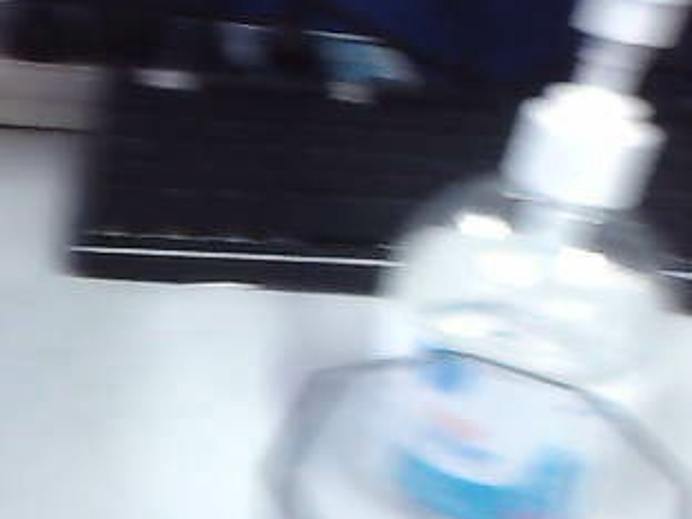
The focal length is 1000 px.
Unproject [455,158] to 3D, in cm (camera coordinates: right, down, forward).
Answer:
(5.0, -4.5, 46.1)

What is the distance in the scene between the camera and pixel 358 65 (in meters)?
0.561

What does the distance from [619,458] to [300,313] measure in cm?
13.6

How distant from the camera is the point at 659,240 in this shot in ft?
1.443

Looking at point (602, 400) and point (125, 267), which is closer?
point (602, 400)

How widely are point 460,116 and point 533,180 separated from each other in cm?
21.3

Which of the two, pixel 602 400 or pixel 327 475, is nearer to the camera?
pixel 602 400

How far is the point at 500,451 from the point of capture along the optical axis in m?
0.293

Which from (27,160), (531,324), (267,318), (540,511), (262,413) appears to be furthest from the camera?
(27,160)

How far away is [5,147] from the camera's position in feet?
1.611

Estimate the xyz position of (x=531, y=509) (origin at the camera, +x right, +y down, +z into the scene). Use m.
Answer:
(0.057, 0.077, 0.306)

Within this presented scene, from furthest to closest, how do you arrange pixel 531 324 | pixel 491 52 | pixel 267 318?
pixel 491 52 → pixel 267 318 → pixel 531 324

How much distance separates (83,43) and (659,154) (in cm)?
28.5

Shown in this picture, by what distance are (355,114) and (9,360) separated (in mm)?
206

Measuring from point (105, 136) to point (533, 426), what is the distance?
0.242 metres

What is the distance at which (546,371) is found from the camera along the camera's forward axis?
0.281m

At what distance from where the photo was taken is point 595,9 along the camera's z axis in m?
0.270

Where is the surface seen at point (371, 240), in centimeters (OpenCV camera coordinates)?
(1.1, -0.8, 41.8)

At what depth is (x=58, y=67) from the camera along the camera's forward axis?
49.8cm

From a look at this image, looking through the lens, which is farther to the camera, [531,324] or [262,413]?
[262,413]

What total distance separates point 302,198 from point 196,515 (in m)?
0.159

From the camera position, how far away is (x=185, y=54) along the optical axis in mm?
515

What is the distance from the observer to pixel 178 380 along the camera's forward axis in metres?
0.358
